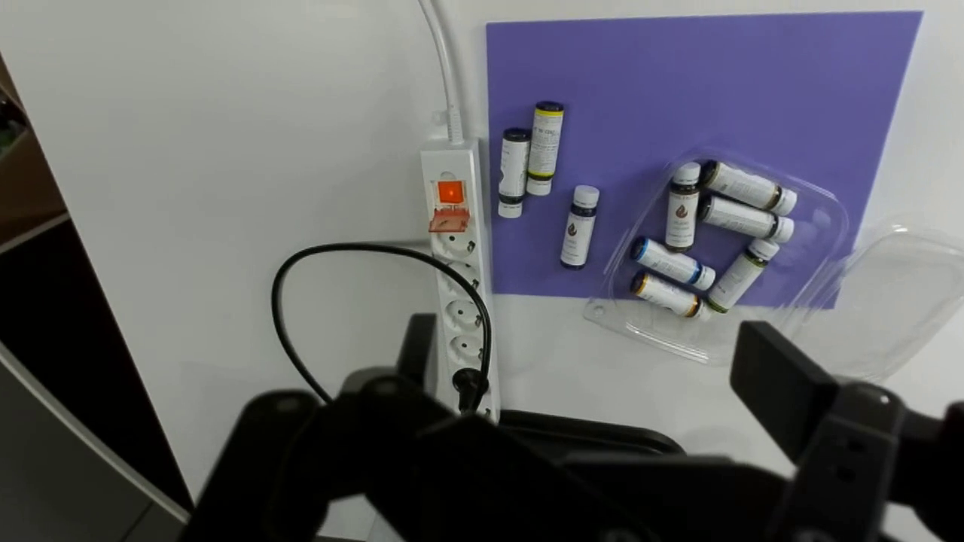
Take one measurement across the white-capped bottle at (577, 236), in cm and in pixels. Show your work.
True size ≈ 7.9 cm
Edge pixels: (571, 267), (588, 185)
Apparent size = √((588 − 571)² + (267 − 185)²) = 84 px
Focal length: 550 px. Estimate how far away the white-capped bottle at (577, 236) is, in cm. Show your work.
Depth = focal length × true size / apparent size = 550 × 7.9 / 84 = 51.7 cm
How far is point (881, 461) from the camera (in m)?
0.09
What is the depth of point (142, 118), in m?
0.54
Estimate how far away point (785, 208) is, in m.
0.47
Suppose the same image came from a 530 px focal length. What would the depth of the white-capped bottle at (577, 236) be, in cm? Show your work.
Depth = focal length × true size / apparent size = 530 × 7.9 / 84 = 49.8 cm
